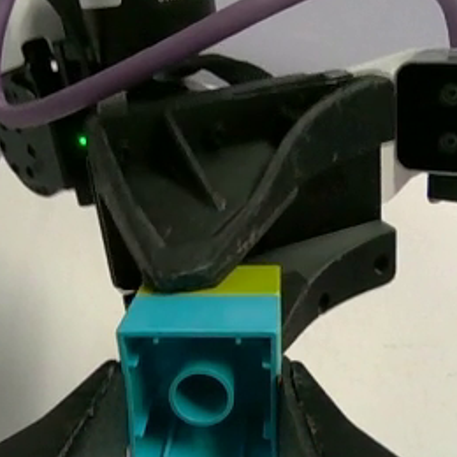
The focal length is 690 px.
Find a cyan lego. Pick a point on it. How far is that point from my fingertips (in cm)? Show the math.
Where the fingertips would meet: pixel (205, 377), depth ≈ 14.9 cm
Cyan lego: pixel (201, 352), depth ≈ 13.8 cm
Forward = object depth − fingertip depth = 13.8 − 14.9 = -1.1 cm
Right of the fingertips ≈ 0.0 cm
Down from the fingertips ≈ -0.6 cm
Total distance = √(forward² + right² + down²) = √((-1.1)² + 0.0² + (-0.6)²) = 1.3 cm
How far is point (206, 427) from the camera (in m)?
0.14
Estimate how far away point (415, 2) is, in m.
0.82
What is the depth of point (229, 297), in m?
0.15
